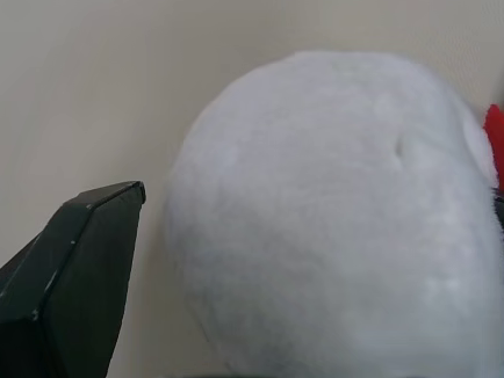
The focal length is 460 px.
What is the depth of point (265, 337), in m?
0.073
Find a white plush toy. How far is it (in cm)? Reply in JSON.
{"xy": [338, 226], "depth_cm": 7.3}
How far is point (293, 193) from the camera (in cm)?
7.7
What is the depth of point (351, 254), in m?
0.071
